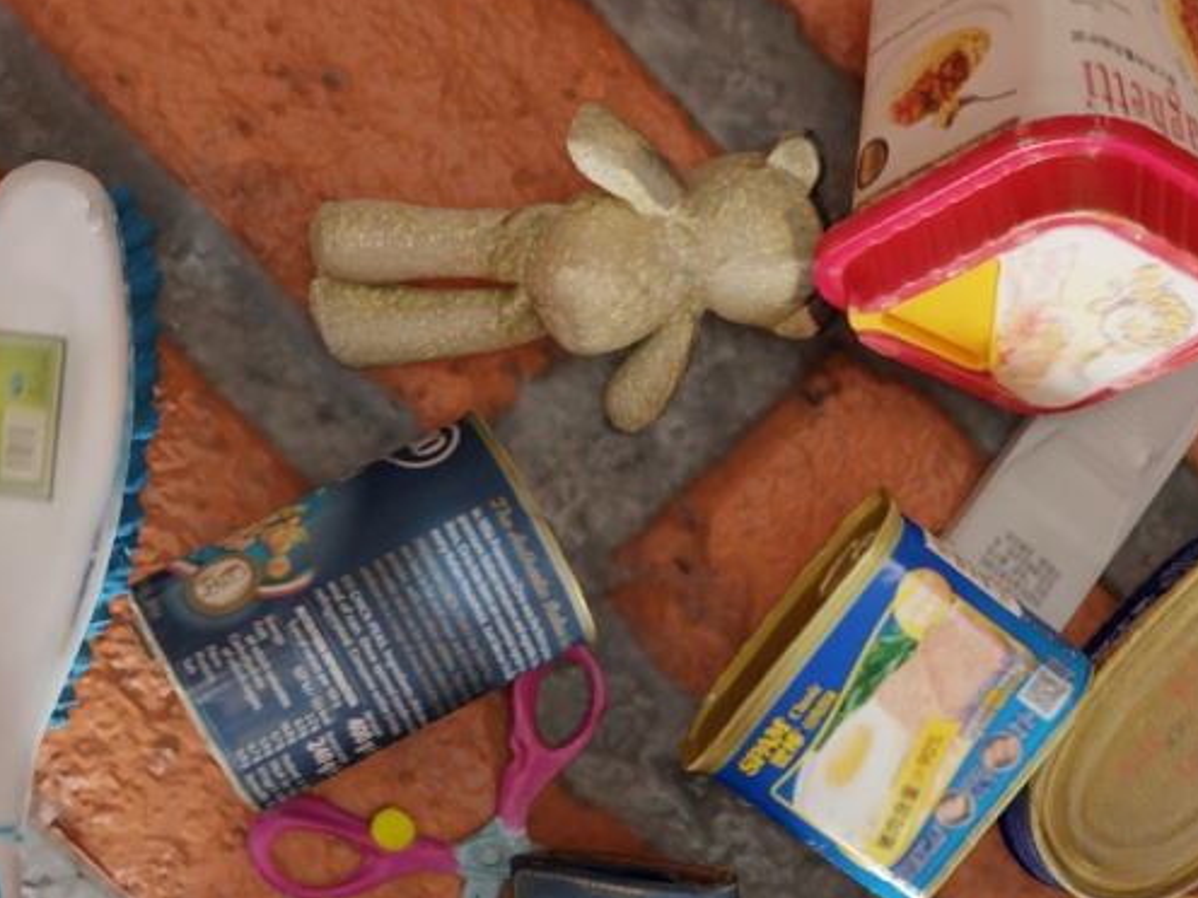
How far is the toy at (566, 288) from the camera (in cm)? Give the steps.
Edge pixels: (309, 234), (824, 308)
True size ≈ 15.4 cm
Size in the image = sqrt((824 - 309)^2 + (308 - 234)^2) = 520 px
Focal length ≈ 2220 px
Distance from the camera = focal length * true size / size in the image = 2220 * 15.4 / 520 = 65.7 cm
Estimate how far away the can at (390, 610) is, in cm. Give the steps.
Edge pixels: (186, 710), (549, 528)
True size ≈ 11.6 cm
Size in the image = sqrt((549 - 186)^2 + (710 - 528)^2) = 406 px
Distance from the camera = focal length * true size / size in the image = 2220 * 11.6 / 406 = 63.4 cm
